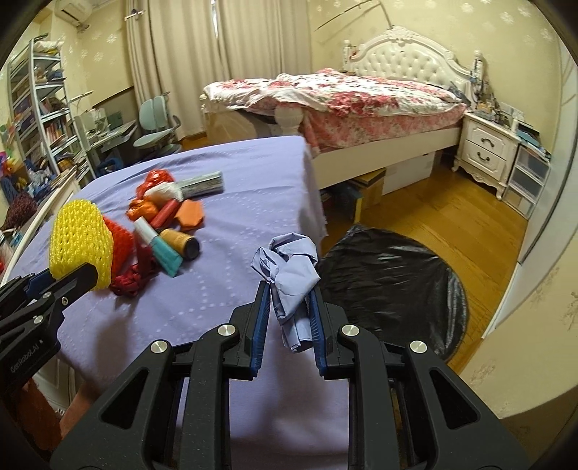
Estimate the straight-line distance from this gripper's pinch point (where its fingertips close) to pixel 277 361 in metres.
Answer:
0.052

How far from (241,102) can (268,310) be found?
1049 millimetres

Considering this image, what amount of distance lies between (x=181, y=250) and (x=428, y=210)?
1.356 m

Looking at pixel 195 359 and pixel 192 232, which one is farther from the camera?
pixel 192 232

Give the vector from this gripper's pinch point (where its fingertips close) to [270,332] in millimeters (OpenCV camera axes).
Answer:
(-15, 35, 20)

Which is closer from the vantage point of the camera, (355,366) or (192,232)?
(355,366)

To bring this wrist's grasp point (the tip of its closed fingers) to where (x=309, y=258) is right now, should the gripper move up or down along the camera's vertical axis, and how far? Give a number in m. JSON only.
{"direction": "up", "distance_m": 0.023}

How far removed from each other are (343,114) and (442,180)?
1.213 metres

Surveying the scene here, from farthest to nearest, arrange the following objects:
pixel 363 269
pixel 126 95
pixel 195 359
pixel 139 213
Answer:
pixel 126 95, pixel 363 269, pixel 139 213, pixel 195 359

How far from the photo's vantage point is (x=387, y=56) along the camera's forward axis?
1749 millimetres

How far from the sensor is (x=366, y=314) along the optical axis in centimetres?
36.8

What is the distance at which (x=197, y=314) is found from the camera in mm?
166

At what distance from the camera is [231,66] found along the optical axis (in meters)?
2.208

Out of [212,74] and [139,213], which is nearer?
[139,213]

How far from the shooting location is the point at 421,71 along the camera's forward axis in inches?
59.78

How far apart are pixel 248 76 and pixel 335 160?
2.462 meters

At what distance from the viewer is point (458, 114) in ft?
3.727

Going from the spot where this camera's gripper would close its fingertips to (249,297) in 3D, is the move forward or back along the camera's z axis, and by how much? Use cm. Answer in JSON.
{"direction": "forward", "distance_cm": 4.5}

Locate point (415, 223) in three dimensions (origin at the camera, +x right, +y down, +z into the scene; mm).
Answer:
(690, -52, 1084)

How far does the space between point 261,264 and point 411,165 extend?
1438mm

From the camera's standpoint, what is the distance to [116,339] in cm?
14.5

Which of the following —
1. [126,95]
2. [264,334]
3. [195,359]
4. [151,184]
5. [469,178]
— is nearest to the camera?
[195,359]

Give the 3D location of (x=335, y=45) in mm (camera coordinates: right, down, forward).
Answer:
(663, -2750, 2338)

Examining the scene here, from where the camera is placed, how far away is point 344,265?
15.13 inches

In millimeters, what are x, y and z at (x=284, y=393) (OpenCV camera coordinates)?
(-3, 107, 121)

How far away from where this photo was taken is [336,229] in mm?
1091

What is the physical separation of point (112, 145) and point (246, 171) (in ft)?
6.780
